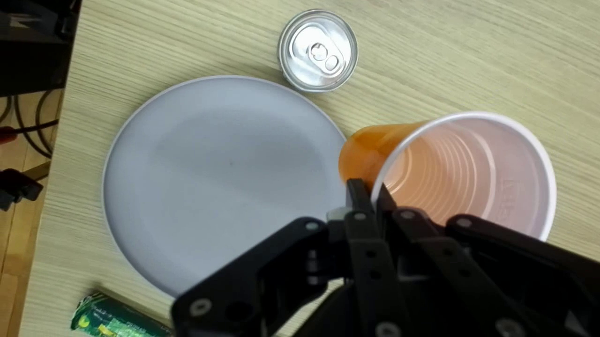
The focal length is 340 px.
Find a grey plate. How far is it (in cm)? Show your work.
Position in the image: (221, 166)
Edges: (108, 225), (323, 112)
Span in the image = √((323 − 108)² + (225 − 112)²) = 243 px
Physical span ≈ 24.8 cm
Depth = focal length × physical span / span in the image = 340 × 24.8 / 243 = 34.7 cm
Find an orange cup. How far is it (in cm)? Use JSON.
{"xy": [461, 163], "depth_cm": 20.9}
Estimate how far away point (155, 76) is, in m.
0.326
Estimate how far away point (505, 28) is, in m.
0.339
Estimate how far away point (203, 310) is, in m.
0.082
